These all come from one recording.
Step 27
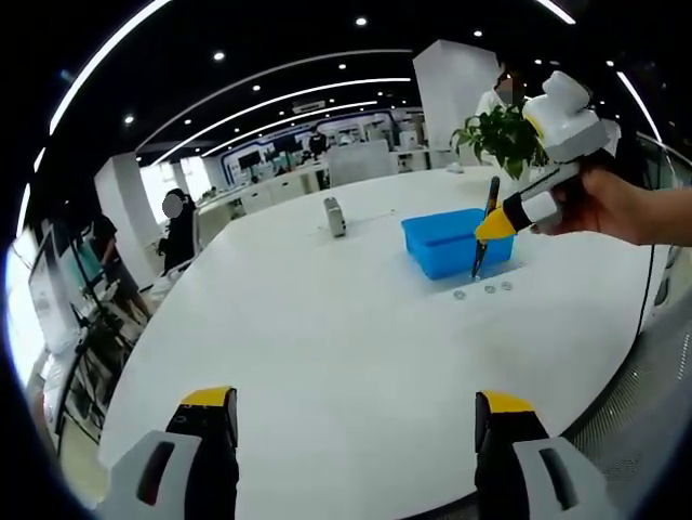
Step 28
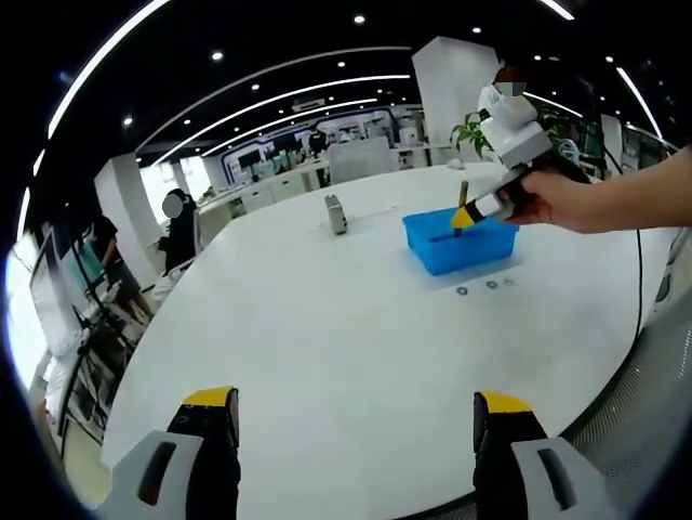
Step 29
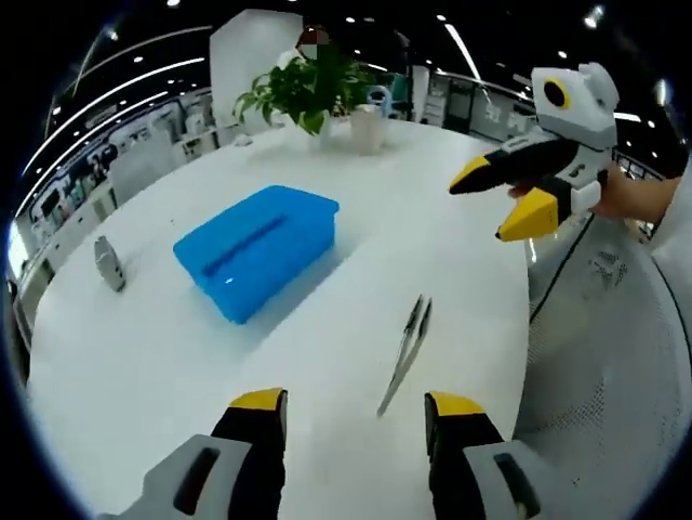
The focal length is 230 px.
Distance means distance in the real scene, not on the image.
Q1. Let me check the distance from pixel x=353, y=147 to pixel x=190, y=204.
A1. approximately 454 millimeters

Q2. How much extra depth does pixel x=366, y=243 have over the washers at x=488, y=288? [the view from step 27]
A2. approximately 177 millimeters

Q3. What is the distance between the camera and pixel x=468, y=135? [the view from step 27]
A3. approximately 580 millimeters

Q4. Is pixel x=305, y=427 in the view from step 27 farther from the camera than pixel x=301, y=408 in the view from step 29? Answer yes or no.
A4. yes

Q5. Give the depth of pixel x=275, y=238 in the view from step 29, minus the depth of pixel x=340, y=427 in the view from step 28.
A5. 108 millimeters

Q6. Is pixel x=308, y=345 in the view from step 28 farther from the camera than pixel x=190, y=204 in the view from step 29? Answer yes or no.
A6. no

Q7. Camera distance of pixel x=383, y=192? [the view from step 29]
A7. approximately 390 millimeters

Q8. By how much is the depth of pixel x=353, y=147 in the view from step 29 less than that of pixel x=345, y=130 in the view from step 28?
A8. 3907 millimeters

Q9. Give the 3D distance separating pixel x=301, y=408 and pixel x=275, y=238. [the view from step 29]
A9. approximately 211 millimeters

